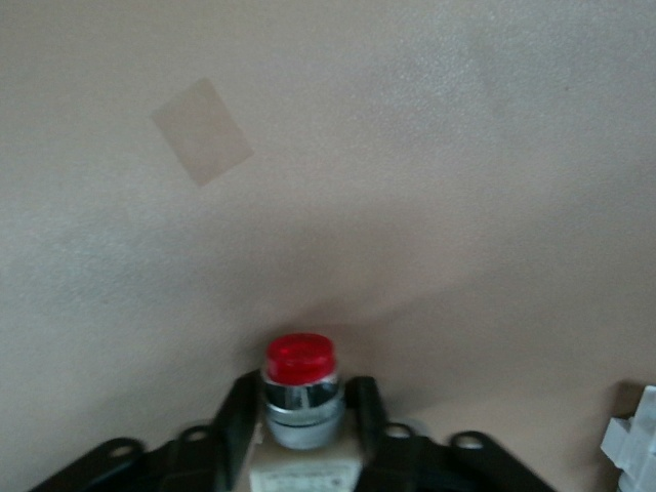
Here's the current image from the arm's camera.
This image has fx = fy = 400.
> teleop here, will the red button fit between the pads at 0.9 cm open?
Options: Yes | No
No
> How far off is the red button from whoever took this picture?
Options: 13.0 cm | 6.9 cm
13.0 cm
